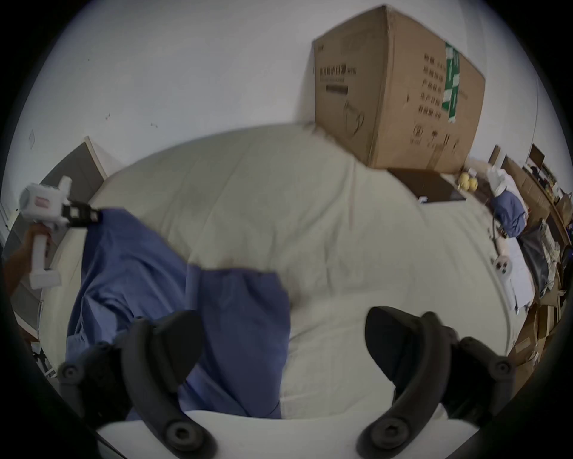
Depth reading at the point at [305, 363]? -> 15.2 cm
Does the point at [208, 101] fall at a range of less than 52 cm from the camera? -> No
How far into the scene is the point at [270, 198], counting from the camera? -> 34.5 cm
